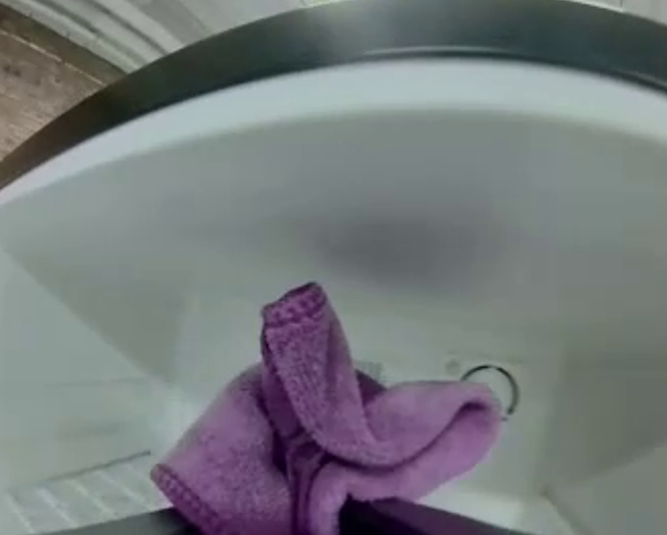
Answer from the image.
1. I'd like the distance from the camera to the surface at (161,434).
25.1 centimeters
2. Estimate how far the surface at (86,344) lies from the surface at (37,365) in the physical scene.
4.4 centimeters
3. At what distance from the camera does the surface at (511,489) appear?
13.5 centimeters
